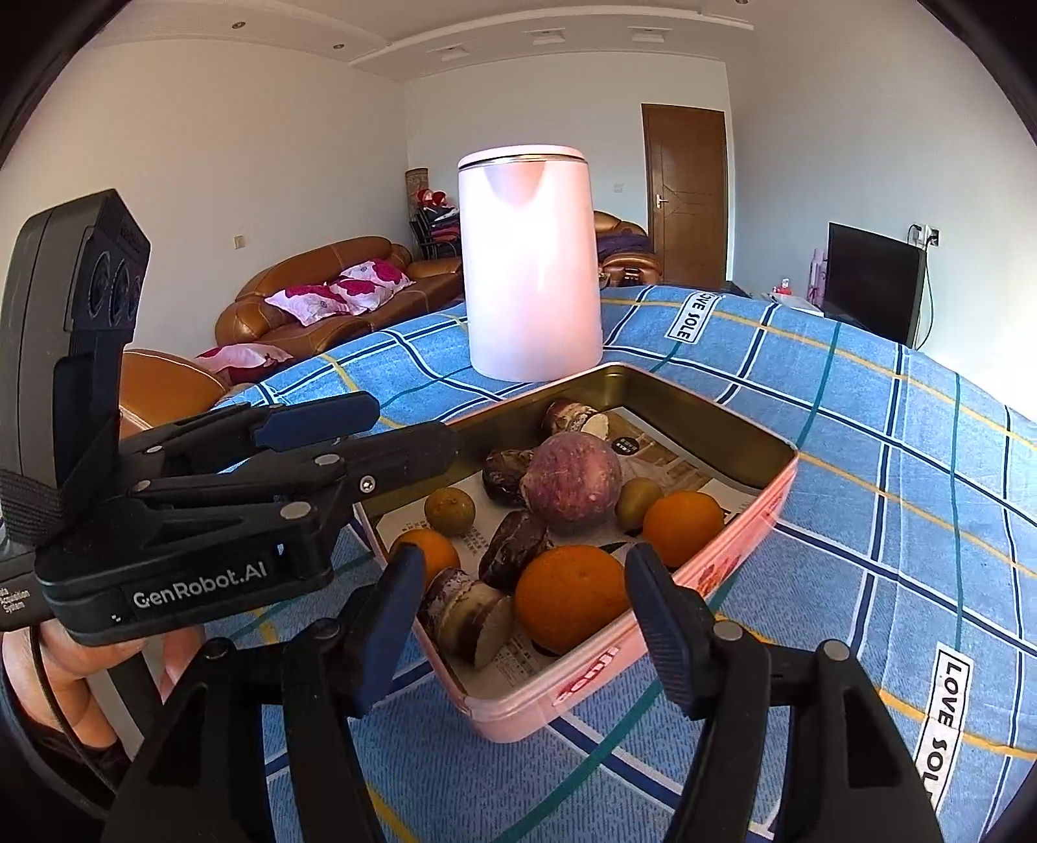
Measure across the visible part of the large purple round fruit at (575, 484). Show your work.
Actual size ≈ 4.6 cm
Opposite edges: (529, 463), (616, 503)
Size in the image = √((616 − 529)² + (503 − 463)²) = 96 px
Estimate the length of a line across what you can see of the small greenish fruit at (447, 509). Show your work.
Actual size ≈ 2.8 cm
Opposite edges: (427, 497), (472, 525)
Size in the image = √((472 − 427)² + (525 − 497)²) = 53 px
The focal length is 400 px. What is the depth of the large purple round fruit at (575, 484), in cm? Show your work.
Depth = focal length × actual size ÷ size in the image = 400 × 4.6 ÷ 96 = 19.2 cm
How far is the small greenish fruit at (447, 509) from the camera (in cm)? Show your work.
Depth = focal length × actual size ÷ size in the image = 400 × 2.8 ÷ 53 = 21.1 cm
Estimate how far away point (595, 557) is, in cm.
15.0
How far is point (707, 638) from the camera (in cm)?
7.2
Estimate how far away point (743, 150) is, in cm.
258.7
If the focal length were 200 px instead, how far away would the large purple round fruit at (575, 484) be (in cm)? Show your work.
Depth = focal length × actual size ÷ size in the image = 200 × 4.6 ÷ 96 = 9.6 cm
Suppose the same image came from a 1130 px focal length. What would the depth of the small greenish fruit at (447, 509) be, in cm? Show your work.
Depth = focal length × actual size ÷ size in the image = 1130 × 2.8 ÷ 53 = 59.7 cm
